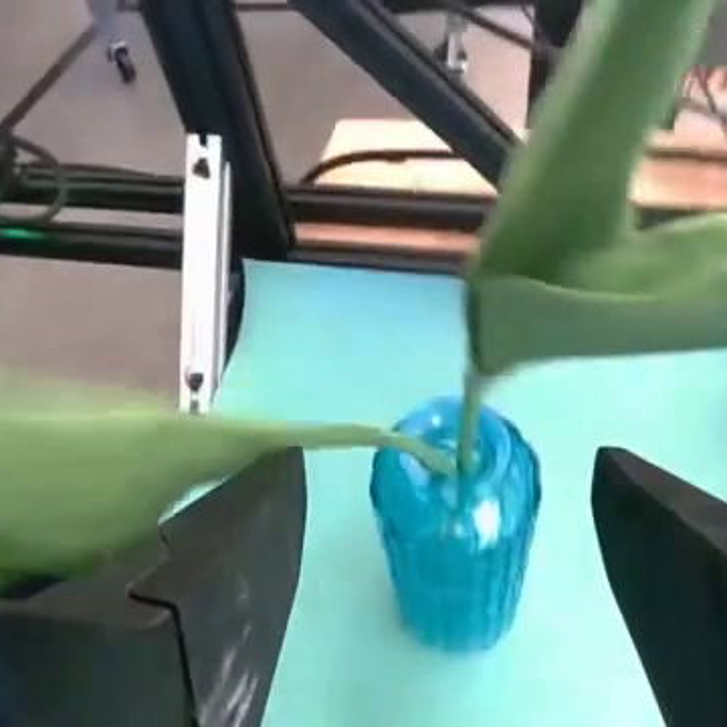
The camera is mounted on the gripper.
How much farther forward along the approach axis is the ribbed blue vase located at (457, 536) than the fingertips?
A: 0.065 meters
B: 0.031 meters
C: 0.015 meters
A
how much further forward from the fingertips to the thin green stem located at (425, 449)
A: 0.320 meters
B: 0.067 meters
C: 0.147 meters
B
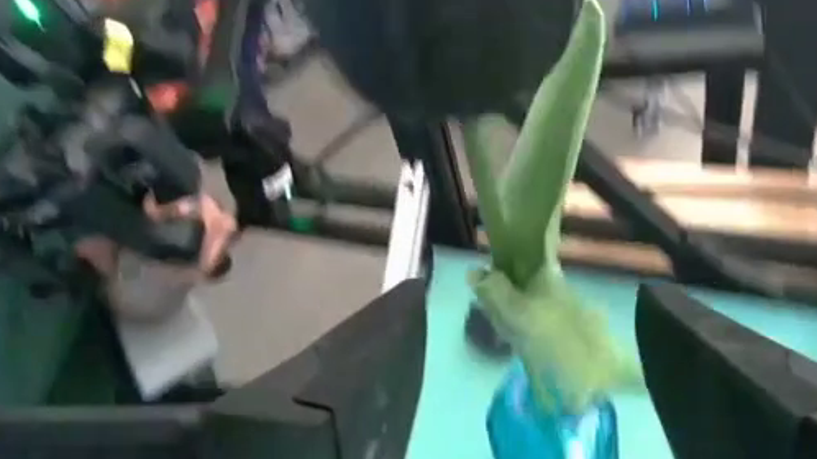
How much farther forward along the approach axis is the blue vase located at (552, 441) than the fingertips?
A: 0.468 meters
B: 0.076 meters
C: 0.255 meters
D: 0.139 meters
B
